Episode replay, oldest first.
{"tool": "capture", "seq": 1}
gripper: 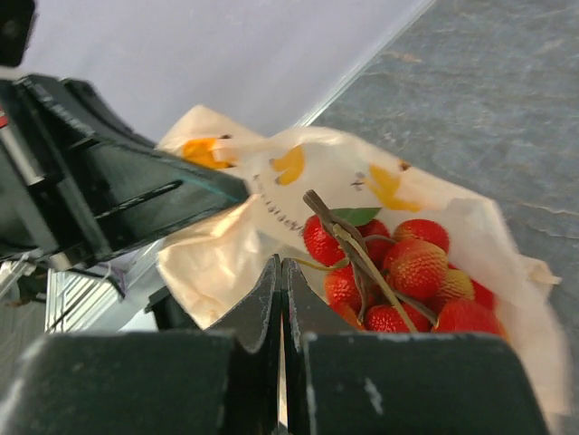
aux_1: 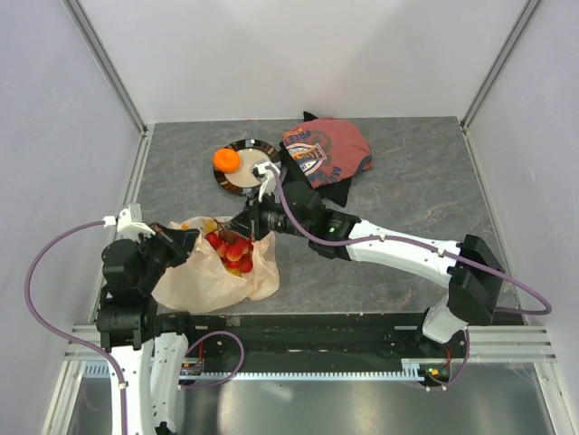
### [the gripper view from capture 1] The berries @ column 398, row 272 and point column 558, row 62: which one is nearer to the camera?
the berries @ column 398, row 272

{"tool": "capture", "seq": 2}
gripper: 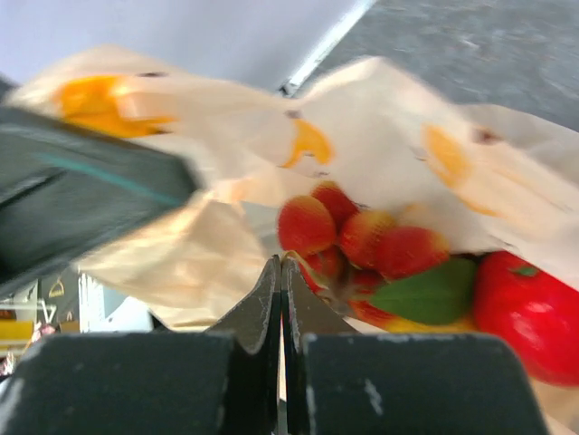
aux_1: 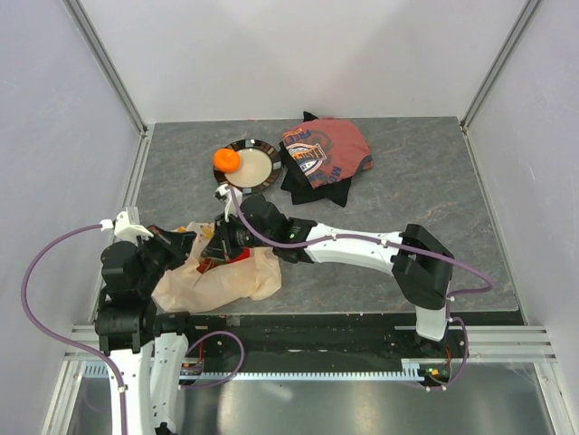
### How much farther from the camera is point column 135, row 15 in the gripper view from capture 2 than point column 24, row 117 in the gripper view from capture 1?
22.7 cm

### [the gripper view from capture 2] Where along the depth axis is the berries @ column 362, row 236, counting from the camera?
21.3 cm

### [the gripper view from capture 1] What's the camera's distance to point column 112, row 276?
69.2 cm

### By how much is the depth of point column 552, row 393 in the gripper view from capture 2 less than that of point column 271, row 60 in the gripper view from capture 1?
33.2 cm

